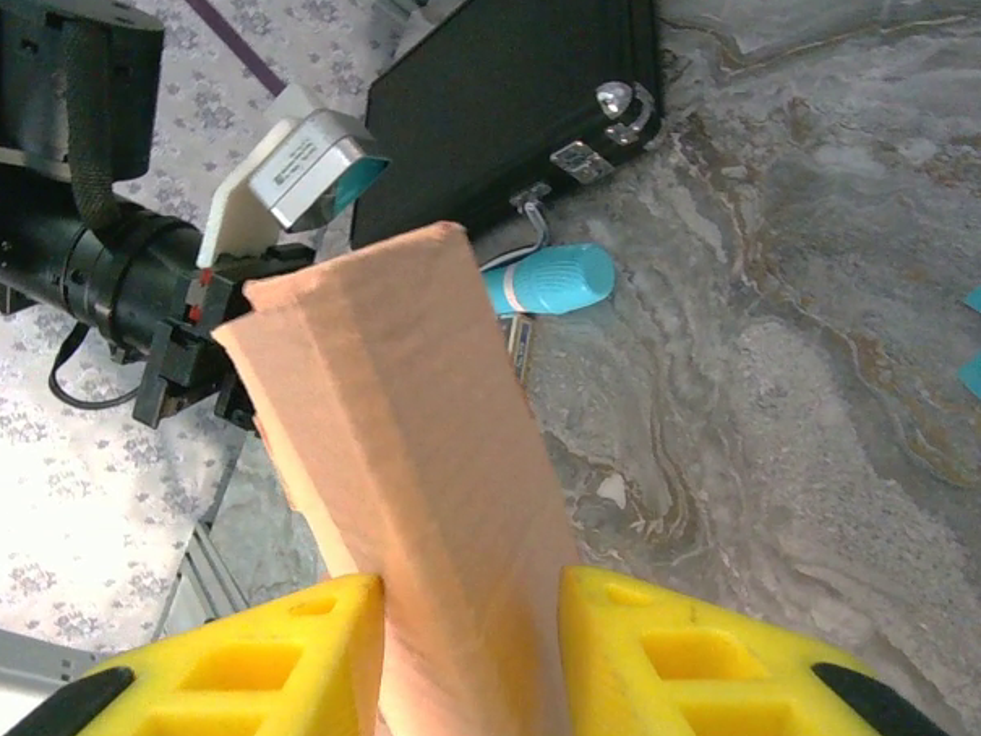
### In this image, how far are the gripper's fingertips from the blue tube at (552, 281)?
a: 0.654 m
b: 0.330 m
b

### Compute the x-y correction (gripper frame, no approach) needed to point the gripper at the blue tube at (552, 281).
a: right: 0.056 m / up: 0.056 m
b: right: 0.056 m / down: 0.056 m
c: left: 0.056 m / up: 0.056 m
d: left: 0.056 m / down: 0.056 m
b

